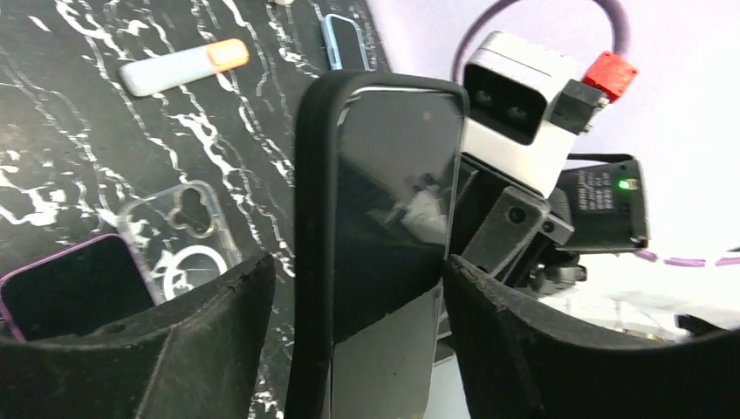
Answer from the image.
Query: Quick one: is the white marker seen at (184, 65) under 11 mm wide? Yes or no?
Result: no
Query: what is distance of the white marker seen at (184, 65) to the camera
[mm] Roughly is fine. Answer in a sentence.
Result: I'd say 298 mm.
